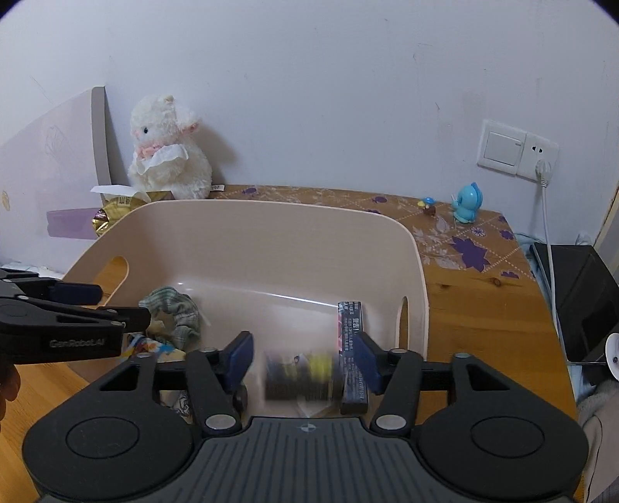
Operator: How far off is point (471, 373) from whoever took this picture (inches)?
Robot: 3.2 inches.
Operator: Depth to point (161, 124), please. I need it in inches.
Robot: 15.7 inches.
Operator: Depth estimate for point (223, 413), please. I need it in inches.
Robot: 2.4 inches.
